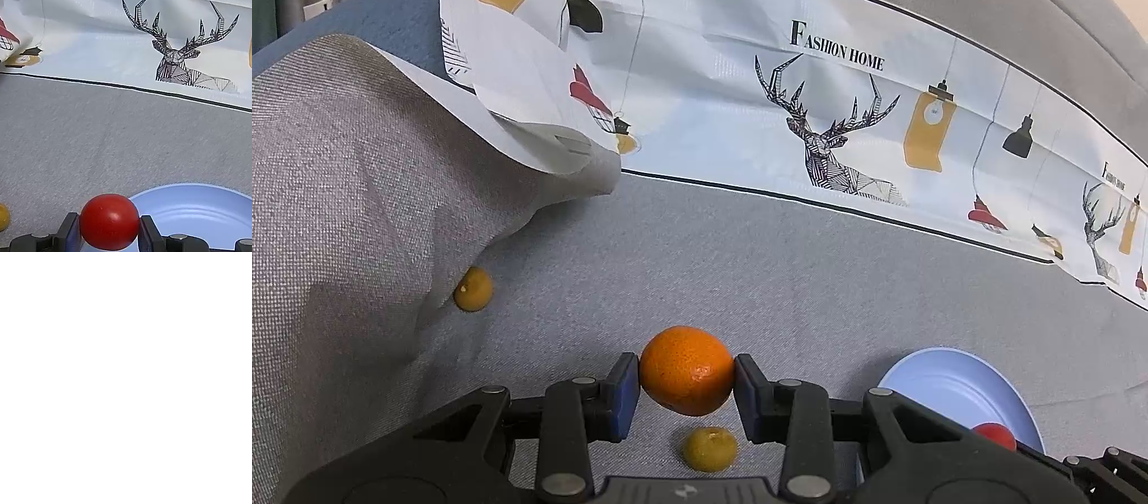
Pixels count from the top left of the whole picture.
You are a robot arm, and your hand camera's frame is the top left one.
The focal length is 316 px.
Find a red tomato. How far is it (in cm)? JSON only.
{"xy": [109, 222], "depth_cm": 12.7}
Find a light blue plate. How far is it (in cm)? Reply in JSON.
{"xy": [240, 215], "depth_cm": 26.6}
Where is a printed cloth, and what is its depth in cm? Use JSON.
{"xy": [198, 33], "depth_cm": 47.9}
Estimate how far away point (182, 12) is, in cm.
46.8
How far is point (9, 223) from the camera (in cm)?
26.3
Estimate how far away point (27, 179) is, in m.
0.301
